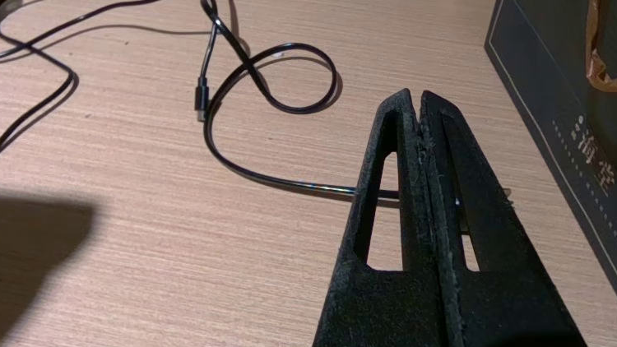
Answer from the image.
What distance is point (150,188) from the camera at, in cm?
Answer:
32.1 cm
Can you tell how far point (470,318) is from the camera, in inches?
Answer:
2.9 in
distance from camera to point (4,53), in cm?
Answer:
40.5 cm
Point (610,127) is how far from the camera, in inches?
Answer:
9.9 in
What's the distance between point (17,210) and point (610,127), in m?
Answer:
0.320 m
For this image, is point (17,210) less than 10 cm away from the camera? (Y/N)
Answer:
N
